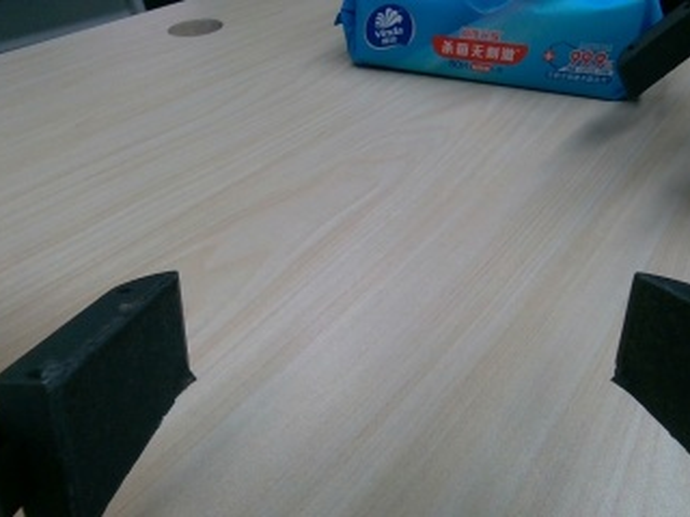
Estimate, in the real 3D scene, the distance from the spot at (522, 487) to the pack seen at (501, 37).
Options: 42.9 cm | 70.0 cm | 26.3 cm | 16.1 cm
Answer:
26.3 cm
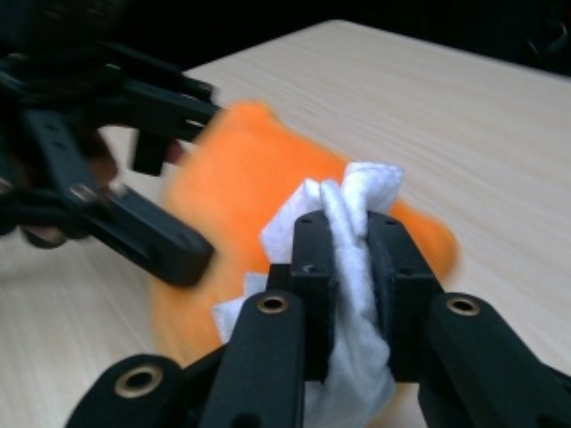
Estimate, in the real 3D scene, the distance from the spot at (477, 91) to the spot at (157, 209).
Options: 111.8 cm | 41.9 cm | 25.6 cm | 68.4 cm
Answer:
41.9 cm
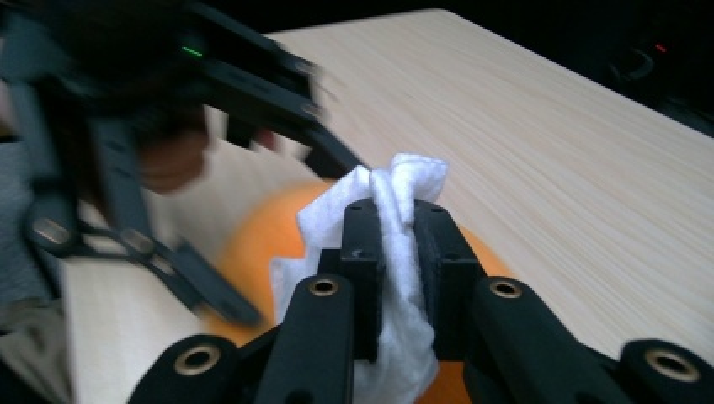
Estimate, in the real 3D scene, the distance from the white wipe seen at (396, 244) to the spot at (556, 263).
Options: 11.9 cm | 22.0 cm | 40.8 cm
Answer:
22.0 cm
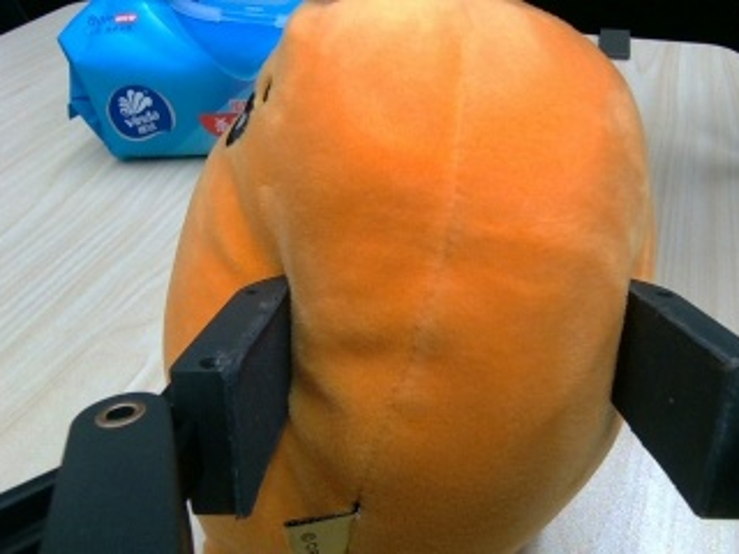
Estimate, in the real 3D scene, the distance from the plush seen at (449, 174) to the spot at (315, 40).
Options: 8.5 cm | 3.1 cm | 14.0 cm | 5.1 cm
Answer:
3.1 cm
